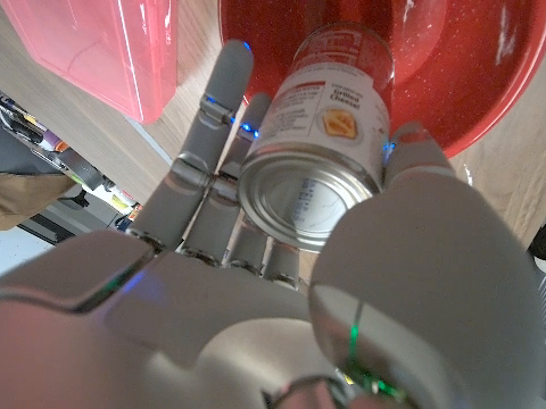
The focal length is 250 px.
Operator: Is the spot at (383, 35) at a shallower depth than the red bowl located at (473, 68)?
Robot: No.
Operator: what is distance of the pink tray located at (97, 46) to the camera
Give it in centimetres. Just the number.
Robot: 23
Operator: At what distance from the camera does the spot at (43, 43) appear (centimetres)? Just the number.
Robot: 23
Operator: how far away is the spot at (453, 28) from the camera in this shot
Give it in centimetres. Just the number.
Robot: 15
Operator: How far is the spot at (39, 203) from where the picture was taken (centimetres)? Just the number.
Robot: 152
